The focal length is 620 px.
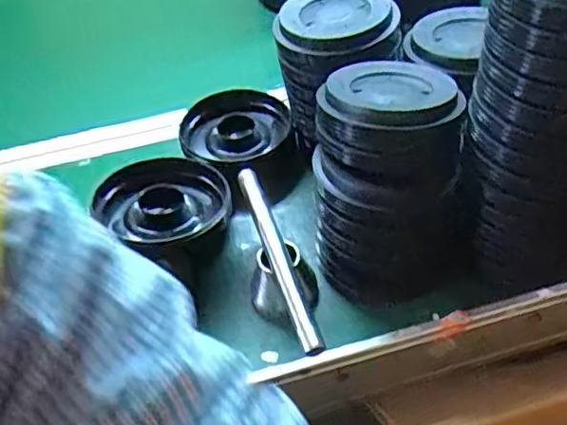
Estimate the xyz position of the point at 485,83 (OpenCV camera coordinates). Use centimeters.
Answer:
(16.6, -10.6, 50.3)

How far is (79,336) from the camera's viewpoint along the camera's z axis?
0.850 feet

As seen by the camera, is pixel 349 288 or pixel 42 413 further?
pixel 349 288

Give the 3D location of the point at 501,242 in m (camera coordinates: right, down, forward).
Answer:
(0.189, 0.026, 0.529)

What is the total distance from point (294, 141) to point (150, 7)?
24.59 inches

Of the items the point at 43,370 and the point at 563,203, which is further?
the point at 563,203

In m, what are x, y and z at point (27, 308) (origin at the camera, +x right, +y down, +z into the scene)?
(-0.100, 0.038, 0.249)

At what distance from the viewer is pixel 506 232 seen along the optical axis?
0.52m

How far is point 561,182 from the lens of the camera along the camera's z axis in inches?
19.41

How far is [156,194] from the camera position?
0.59m

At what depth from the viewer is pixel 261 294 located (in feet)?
1.90

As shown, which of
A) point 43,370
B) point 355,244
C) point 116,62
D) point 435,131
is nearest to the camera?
point 43,370

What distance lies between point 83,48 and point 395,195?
0.96 m

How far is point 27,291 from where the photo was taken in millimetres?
252

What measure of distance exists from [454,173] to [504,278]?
0.12m

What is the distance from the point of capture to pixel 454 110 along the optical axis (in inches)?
19.51

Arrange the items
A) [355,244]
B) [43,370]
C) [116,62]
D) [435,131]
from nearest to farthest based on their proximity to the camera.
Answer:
[43,370] → [435,131] → [355,244] → [116,62]

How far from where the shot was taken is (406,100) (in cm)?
50.4

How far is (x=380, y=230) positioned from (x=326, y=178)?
6.5cm

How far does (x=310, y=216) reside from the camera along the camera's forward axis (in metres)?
0.64

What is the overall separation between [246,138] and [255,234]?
0.401 feet

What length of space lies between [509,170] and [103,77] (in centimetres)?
104.2

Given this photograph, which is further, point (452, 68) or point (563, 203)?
point (452, 68)
